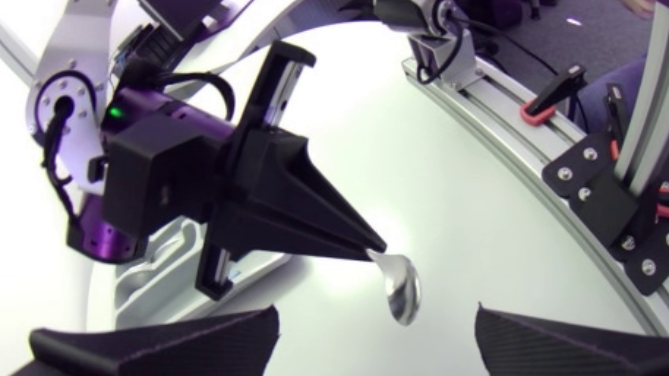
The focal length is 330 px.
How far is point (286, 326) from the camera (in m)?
0.36
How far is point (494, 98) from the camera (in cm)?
35.6
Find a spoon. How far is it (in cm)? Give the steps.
Pixel: (401, 290)
Endpoints: (389, 255), (414, 319)
Apparent size = sqrt((414 - 389)^2 + (319 - 255)^2) = 69 px
Real size ≈ 3.3 cm
Depth = focal length * real size / apparent size = 330 * 3.3 / 69 = 15.8 cm
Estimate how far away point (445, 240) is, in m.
0.34
